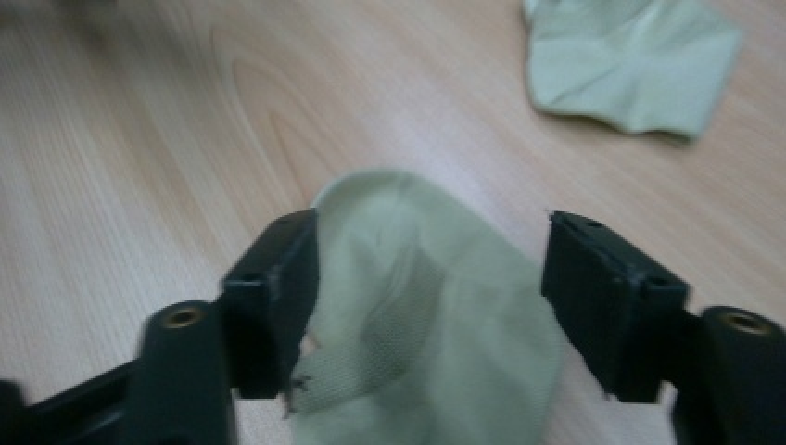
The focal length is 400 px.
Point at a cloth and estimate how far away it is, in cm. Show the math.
Position in the image: (631, 58)
Edges: (527, 69), (729, 69)
Apparent size = 729 - 527 = 202 px
Real size ≈ 9.3 cm
Depth = focal length * real size / apparent size = 400 * 9.3 / 202 = 18.4 cm
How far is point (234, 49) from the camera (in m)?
0.199
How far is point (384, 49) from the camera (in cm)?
20.2
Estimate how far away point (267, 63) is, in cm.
19.5
